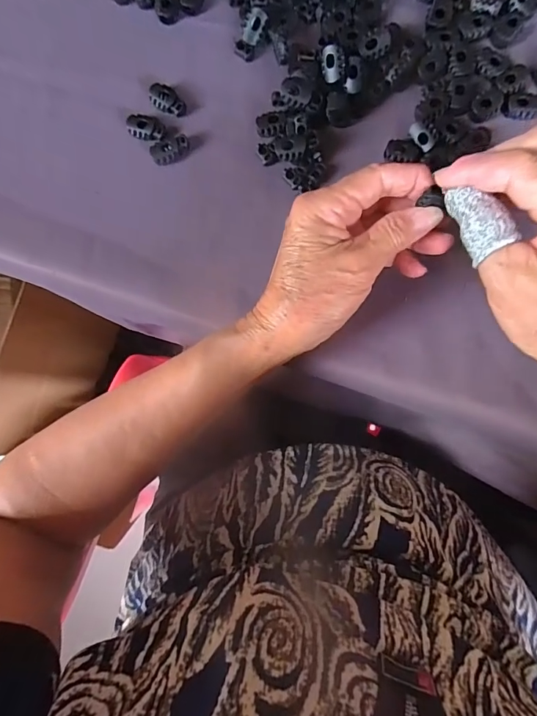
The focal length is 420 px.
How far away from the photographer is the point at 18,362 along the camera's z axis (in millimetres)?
604

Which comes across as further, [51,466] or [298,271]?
[51,466]

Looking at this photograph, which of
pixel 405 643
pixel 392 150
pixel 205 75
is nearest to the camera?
pixel 405 643

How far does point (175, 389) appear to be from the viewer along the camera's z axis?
9.97 inches

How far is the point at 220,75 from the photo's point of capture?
0.314 m

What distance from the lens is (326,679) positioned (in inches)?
7.06

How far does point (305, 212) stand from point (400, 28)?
177 millimetres

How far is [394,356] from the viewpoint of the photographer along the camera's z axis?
28.7 centimetres

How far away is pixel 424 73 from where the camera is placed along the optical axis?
290 mm

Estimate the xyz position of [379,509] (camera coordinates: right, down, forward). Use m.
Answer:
(0.074, 0.100, 0.278)

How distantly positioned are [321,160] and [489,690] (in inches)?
12.76

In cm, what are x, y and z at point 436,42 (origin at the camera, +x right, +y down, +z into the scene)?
(11.6, -21.8, 29.0)

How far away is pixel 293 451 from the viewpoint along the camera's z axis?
1.115ft

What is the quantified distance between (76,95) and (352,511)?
1.212 feet

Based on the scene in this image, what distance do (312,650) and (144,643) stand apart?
0.079 meters

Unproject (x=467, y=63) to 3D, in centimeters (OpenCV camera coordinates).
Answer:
(13.6, -20.2, 28.7)

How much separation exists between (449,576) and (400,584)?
39mm

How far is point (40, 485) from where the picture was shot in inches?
10.09

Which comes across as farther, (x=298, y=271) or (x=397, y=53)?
(x=397, y=53)

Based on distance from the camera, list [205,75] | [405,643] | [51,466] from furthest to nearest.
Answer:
[205,75] → [51,466] → [405,643]

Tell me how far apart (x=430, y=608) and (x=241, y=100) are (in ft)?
1.168

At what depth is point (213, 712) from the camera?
15.9cm

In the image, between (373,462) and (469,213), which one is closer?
(469,213)
